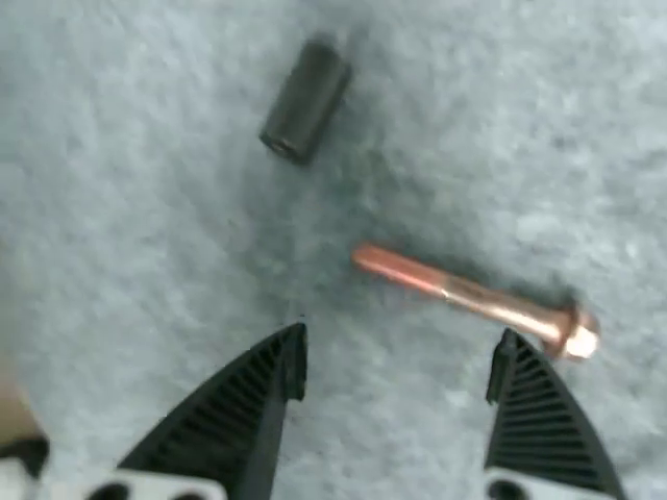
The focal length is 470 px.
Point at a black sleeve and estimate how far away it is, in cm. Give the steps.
Location: (304, 99)
Endpoints: (280, 154), (334, 49)
Apparent size = sqrt((334 - 280)^2 + (154 - 49)^2) = 118 px
Real size ≈ 3.7 cm
Distance = focal length * real size / apparent size = 470 * 3.7 / 118 = 14.7 cm
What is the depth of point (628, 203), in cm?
15.3
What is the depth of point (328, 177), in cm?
15.5
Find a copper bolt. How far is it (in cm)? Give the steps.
Location: (469, 302)
Endpoints: (383, 276), (599, 340)
Apparent size = sqrt((599 - 383)^2 + (340 - 276)^2) = 225 px
Real size ≈ 6.5 cm
Distance = focal length * real size / apparent size = 470 * 6.5 / 225 = 13.6 cm
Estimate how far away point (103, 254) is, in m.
0.153
